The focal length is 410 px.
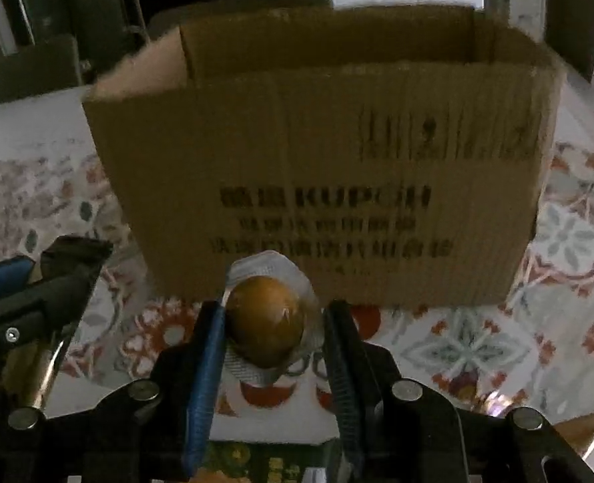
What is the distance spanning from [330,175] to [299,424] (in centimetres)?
12.9

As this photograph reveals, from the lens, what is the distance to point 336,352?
10.2 cm

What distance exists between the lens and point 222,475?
17.5cm

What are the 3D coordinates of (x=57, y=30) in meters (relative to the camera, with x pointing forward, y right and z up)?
(1.512, -1.131, 0.975)

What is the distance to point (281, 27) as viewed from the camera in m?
0.269

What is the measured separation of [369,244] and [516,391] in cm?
12.0

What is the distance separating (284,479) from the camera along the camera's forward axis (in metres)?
0.171

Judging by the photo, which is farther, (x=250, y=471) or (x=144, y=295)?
(x=144, y=295)

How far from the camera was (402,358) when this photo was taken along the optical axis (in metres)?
0.226

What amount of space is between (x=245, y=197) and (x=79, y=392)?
0.550 ft

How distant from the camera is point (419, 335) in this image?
23.5 centimetres

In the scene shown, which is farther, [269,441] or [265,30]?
[265,30]

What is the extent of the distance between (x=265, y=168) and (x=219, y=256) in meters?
0.071

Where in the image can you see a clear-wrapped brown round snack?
[268,320]

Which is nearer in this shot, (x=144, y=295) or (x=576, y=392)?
(x=576, y=392)

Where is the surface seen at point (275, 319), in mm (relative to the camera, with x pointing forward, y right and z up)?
(117, -6, -22)

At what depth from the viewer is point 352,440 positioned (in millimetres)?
80

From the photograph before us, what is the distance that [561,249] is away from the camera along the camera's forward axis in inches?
10.31
